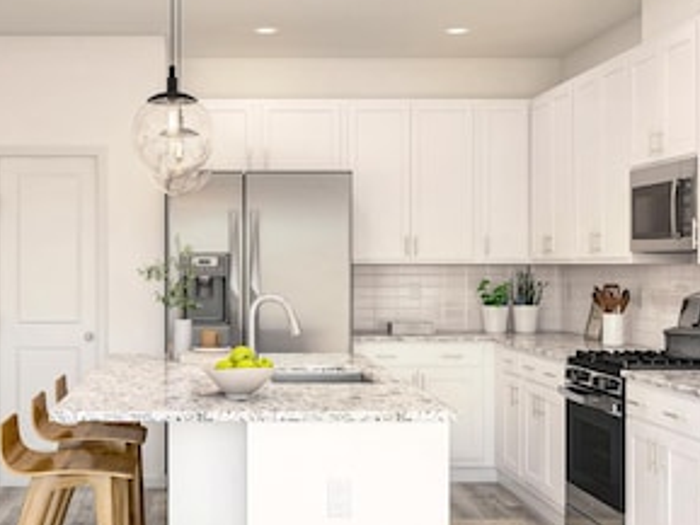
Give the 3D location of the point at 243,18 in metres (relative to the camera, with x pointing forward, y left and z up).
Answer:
(5.66, 0.60, 1.38)

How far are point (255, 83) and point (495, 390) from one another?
2.55 m

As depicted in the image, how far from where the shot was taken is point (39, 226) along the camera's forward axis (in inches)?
234

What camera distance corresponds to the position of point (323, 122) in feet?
21.1

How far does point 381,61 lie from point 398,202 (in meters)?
1.09

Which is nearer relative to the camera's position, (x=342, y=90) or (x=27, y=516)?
(x=27, y=516)

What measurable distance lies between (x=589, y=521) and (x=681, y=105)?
74.5 inches

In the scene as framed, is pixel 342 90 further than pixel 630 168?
Yes

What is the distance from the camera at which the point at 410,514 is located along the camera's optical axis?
3.13 metres

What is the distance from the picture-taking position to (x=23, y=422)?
6.08 m

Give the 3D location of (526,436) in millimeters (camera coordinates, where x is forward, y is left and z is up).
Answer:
(5712, -949, -953)

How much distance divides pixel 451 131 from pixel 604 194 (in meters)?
1.36

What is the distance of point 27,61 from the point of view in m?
5.89

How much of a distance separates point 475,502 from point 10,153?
339 cm

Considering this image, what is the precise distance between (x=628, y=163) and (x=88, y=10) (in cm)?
289

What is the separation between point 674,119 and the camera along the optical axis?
4.65 metres

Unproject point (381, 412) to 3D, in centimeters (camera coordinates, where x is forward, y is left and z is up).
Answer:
(309, -9, -45)

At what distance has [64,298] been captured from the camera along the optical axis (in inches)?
235

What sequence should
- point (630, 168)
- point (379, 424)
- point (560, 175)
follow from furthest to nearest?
point (560, 175)
point (630, 168)
point (379, 424)

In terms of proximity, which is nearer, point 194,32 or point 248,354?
point 248,354

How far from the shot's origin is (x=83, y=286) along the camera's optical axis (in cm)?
598

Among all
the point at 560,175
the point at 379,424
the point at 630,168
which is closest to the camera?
the point at 379,424

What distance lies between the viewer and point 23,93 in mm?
5883
